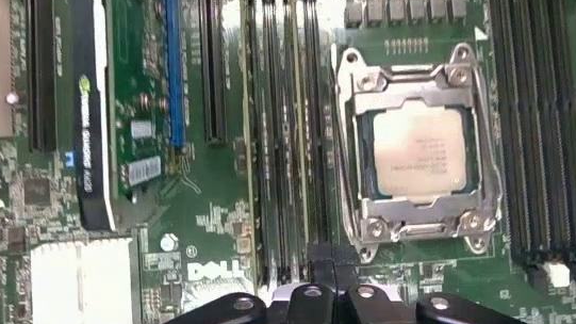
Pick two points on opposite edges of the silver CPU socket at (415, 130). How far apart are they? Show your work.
Real span ≈ 8.4 cm
Opposite edges: (410, 65), (424, 239)
Span in the image = √((424 − 410)² + (239 − 65)²) = 175 px
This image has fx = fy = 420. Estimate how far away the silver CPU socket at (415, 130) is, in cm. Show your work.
Depth = focal length × real span ÷ span in the image = 420 × 8.4 ÷ 175 = 20.2 cm
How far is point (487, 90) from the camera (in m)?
0.210
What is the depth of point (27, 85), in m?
0.194
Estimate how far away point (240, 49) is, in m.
0.207
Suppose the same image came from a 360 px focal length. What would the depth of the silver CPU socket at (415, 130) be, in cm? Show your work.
Depth = focal length × real span ÷ span in the image = 360 × 8.4 ÷ 175 = 17.3 cm
